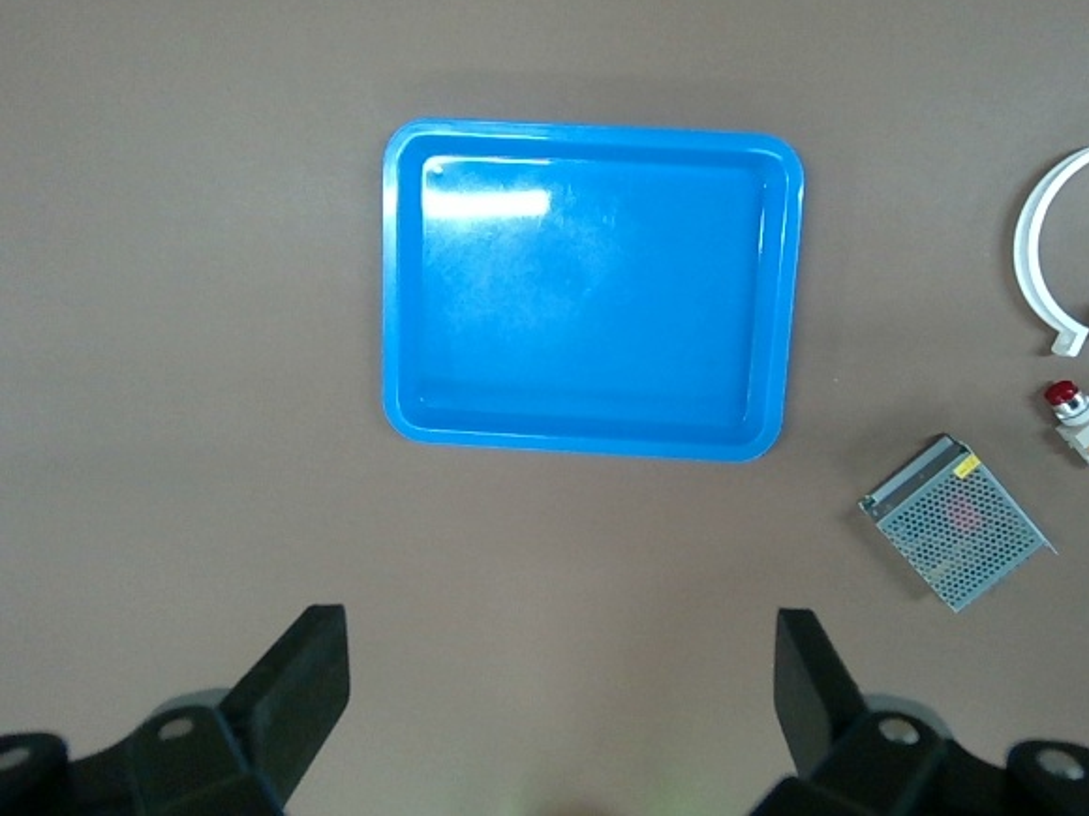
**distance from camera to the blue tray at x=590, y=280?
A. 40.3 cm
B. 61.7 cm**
B

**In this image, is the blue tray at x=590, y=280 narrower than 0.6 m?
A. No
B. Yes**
B

